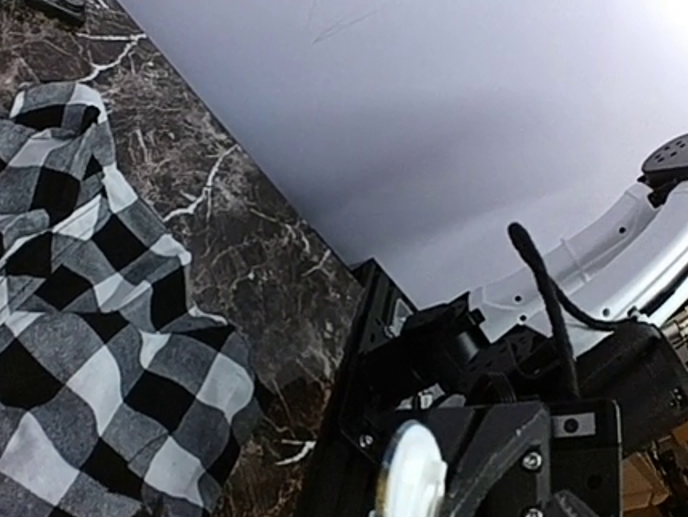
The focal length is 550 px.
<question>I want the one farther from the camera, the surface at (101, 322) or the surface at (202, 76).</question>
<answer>The surface at (202, 76).</answer>
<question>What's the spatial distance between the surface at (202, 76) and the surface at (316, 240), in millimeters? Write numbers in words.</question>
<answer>Two hundred sixty-six millimetres.</answer>
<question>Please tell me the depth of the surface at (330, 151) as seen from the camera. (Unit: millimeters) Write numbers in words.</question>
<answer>Six hundred ninety-two millimetres.</answer>
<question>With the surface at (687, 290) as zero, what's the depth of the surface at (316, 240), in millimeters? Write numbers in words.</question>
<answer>Three hundred twenty millimetres.</answer>
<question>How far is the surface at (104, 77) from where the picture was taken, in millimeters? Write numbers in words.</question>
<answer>Four hundred eighty-two millimetres.</answer>
